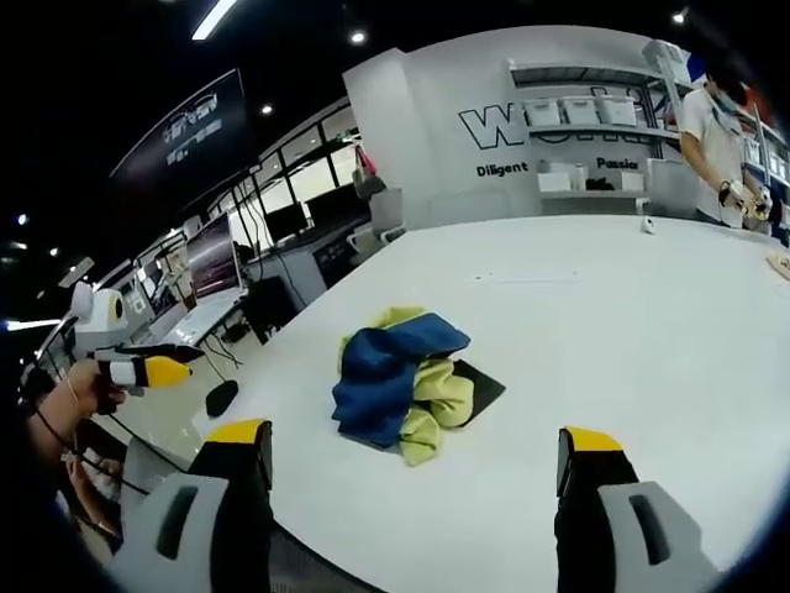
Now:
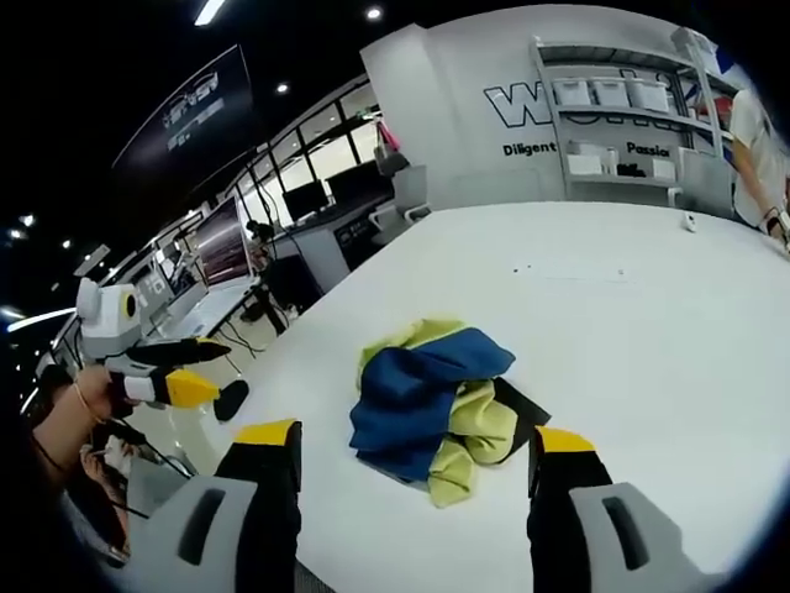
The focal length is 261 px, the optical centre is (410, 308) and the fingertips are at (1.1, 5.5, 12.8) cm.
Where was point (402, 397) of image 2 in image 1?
[375, 369]
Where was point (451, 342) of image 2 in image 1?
[414, 325]
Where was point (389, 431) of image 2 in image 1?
[365, 402]
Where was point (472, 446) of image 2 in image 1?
[436, 411]
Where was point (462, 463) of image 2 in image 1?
[428, 427]
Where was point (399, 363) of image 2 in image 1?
[372, 341]
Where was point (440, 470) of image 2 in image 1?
[409, 432]
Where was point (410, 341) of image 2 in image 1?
[381, 325]
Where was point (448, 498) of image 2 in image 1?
[418, 457]
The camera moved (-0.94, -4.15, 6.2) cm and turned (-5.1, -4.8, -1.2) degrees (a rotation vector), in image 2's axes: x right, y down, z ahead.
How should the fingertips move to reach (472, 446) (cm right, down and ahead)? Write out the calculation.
Same point in image 1: (436, 411)
Lens distortion: too large to triangulate
Estimated depth ~ 22.1 cm
Right of the camera ~ 5.9 cm
Down from the camera ~ 13.3 cm
Offset = (right, down, depth) - fingertips = (5.9, 13.3, 22.1) - (1.1, 5.5, 12.8) = (4.8, 7.8, 9.3) cm
Between the fingers? no
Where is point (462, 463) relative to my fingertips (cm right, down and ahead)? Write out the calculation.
Same point in image 1: (428, 427)
Lens distortion: too large to triangulate
Estimated depth ~ 21.7 cm
Right of the camera ~ 5.0 cm
Down from the camera ~ 15.0 cm
Offset = (right, down, depth) - fingertips = (5.0, 15.0, 21.7) - (1.1, 5.5, 12.8) = (3.9, 9.5, 8.9) cm
Between the fingers? no
